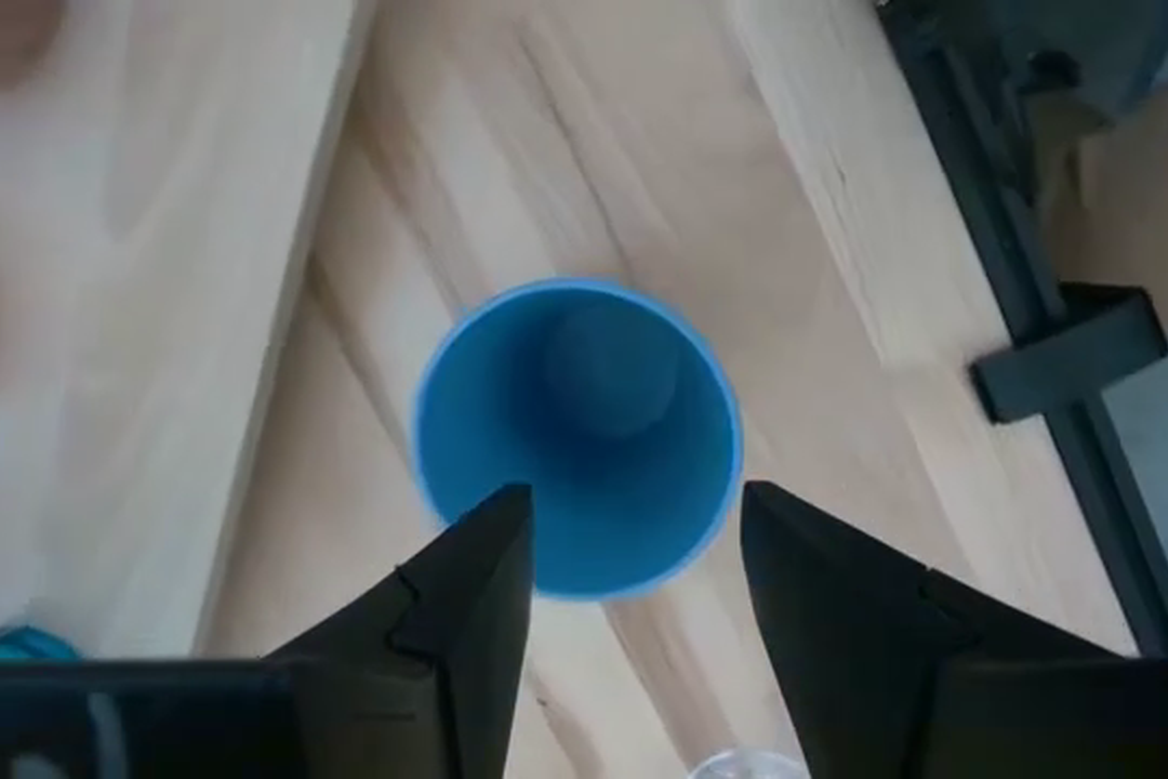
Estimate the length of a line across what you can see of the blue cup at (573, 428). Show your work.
Real span: about 8.0 cm
Edges: (448, 338), (717, 532)
Span in pixels = sqrt((717 - 448)^2 + (532 - 338)^2) = 332 px
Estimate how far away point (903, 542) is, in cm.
26.9
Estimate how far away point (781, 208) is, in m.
0.251
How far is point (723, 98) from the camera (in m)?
0.246
